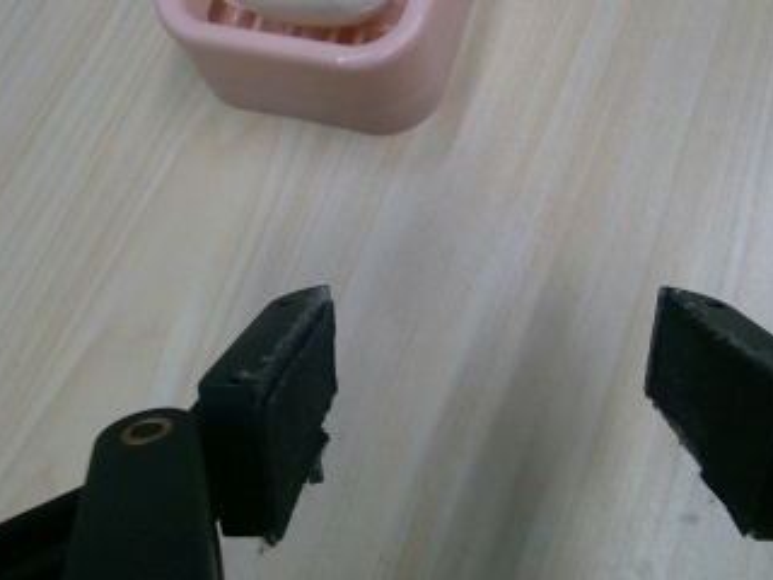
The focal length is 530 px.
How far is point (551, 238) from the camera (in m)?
0.159
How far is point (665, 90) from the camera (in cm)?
16.7
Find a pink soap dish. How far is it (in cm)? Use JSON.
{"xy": [356, 78], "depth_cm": 14.7}
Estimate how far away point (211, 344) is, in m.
0.162
